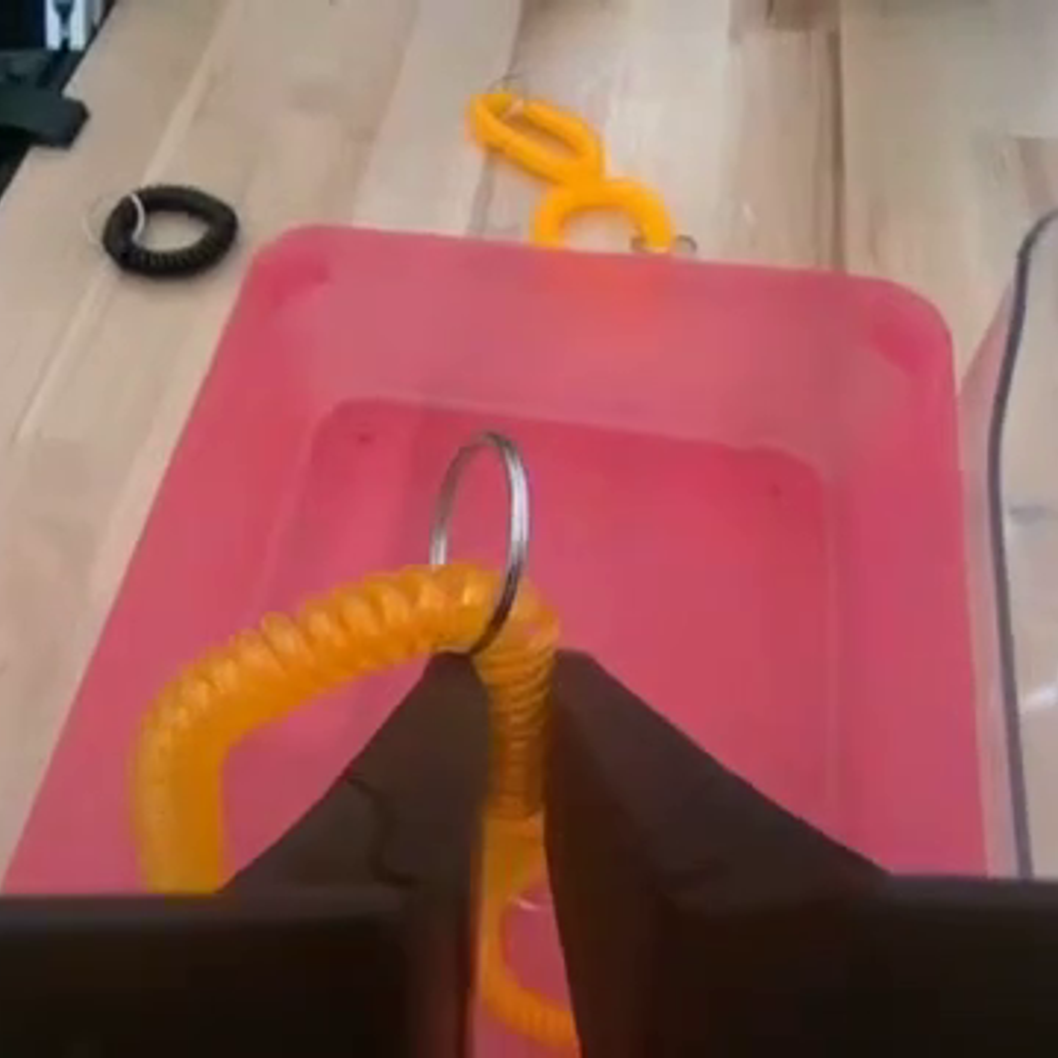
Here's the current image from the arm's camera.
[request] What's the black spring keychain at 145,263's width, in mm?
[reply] 52mm
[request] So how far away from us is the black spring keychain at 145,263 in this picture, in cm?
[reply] 35.8cm
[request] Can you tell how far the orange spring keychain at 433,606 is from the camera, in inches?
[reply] 3.9in
